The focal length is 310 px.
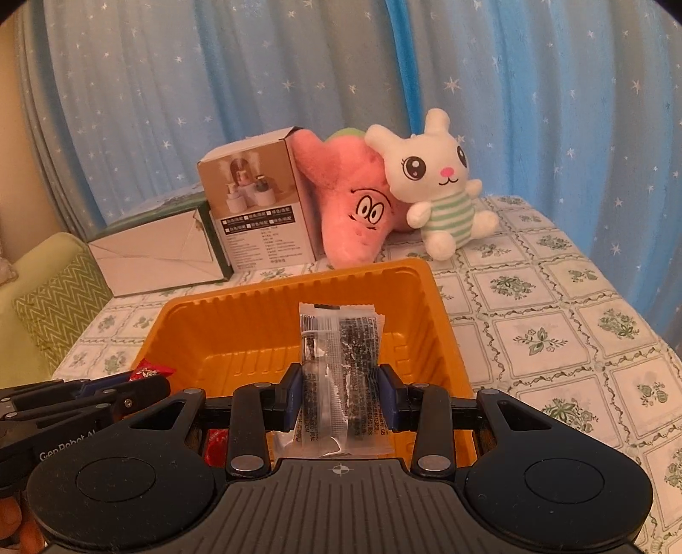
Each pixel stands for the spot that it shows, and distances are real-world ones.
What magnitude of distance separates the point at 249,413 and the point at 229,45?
793 mm

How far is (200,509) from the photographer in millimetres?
42

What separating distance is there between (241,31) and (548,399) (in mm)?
794

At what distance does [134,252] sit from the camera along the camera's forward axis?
441 millimetres

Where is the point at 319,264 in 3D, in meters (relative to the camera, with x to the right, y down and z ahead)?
(-0.029, -0.042, 0.443)

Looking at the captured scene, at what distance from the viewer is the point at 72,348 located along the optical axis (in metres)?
0.394

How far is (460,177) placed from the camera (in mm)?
352

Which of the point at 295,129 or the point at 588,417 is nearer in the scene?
the point at 588,417

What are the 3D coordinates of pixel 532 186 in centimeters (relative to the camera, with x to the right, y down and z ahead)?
(39.6, -22.2, 54.3)

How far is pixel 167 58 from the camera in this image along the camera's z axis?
0.541 metres

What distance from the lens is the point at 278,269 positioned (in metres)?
0.457

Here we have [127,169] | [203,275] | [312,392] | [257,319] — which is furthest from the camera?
[127,169]

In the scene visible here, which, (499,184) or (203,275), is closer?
(203,275)

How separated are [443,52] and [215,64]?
1.748ft

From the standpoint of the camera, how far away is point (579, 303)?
0.273 m

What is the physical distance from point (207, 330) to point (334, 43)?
1.712ft

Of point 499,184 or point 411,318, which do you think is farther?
point 499,184

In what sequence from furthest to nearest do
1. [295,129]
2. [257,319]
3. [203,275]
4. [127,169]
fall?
[127,169]
[203,275]
[295,129]
[257,319]

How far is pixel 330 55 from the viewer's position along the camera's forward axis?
479 millimetres

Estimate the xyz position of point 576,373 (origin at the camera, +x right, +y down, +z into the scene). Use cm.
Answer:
(20.5, 6.9, 21.4)

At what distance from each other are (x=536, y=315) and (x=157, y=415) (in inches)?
12.77

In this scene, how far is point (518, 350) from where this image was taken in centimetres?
25.4

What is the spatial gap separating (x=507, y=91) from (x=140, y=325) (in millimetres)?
717
